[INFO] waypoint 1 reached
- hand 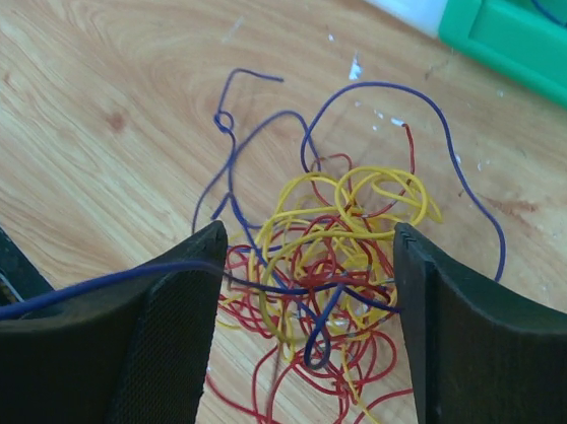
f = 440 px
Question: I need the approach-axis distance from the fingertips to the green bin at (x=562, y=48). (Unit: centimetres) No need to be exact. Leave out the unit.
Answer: 7

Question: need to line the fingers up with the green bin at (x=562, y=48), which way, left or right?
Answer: right

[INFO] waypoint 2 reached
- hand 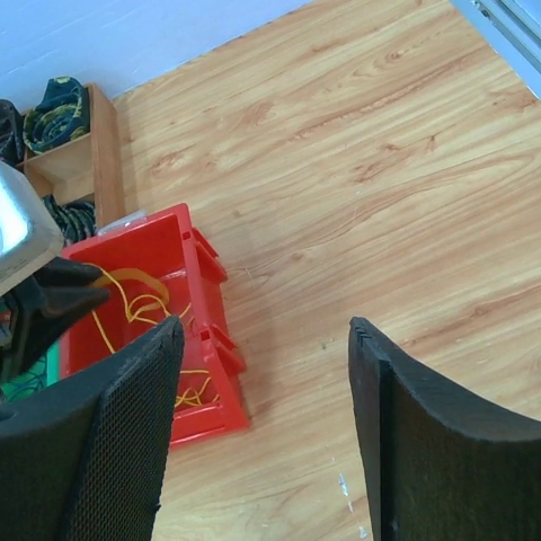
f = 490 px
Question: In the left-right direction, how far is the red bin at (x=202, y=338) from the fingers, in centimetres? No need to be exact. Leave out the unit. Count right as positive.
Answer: -5

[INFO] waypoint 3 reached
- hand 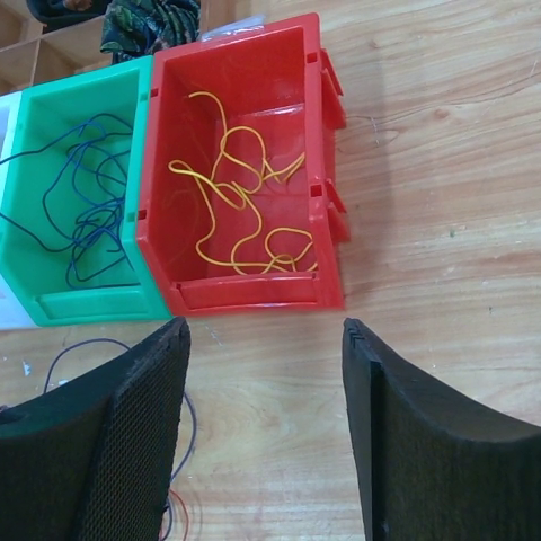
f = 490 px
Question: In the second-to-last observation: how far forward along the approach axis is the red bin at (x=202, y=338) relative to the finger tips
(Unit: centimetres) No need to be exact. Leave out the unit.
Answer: 10

